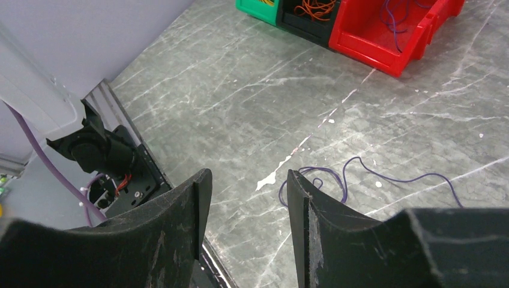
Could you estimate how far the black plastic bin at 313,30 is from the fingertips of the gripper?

Roughly 35.5 cm.

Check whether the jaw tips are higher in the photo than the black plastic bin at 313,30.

No.

